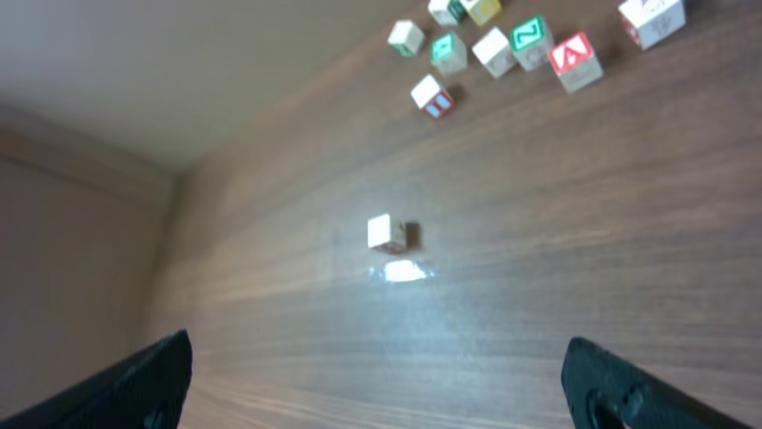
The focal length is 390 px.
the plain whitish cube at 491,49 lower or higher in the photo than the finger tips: Higher
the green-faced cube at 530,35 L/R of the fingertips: Right
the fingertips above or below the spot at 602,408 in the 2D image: Above
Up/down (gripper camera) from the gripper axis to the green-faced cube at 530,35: Up
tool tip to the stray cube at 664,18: 34.0 cm
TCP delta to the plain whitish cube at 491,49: 11.1 cm to the right; 6.1 cm up; 34.5 cm forward
